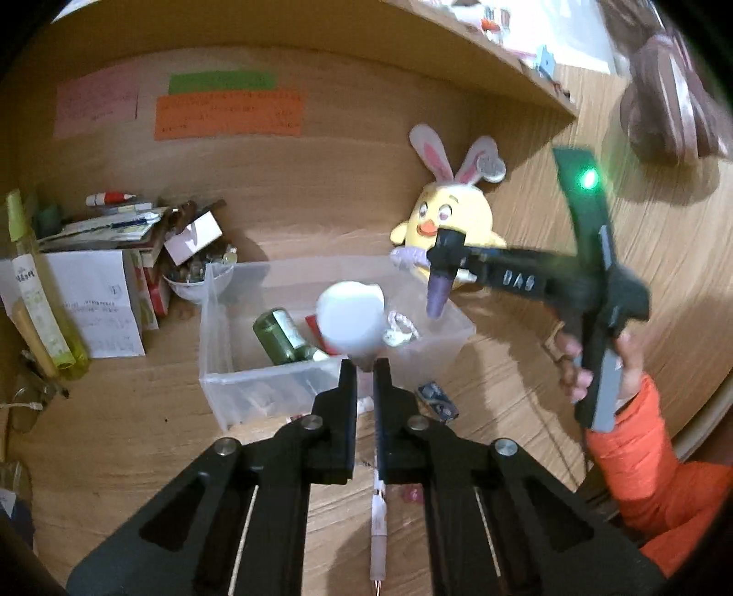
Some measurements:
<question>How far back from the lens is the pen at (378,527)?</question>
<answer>Measured from the camera, the pen at (378,527) is 0.158 meters away.</answer>
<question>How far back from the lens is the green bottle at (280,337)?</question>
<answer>Measured from the camera, the green bottle at (280,337) is 0.256 meters away.</answer>
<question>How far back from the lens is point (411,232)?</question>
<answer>Measured from the camera, point (411,232) is 0.458 meters away.</answer>
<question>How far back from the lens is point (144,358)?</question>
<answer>Measured from the camera, point (144,358) is 0.243 meters away.</answer>
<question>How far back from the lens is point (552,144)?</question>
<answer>Measured from the camera, point (552,144) is 0.318 meters away.</answer>
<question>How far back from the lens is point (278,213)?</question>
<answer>Measured from the camera, point (278,213) is 0.402 meters away.</answer>
